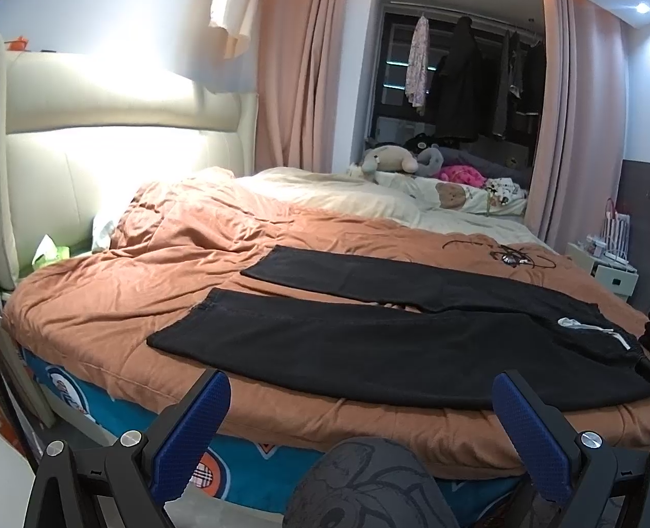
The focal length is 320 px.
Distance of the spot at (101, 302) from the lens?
approximately 506 mm

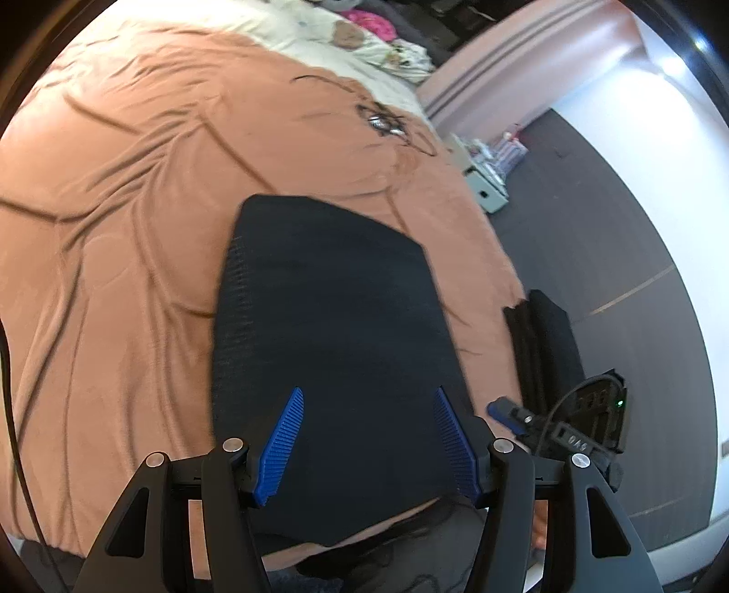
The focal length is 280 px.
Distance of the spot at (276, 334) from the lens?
approximately 196 mm

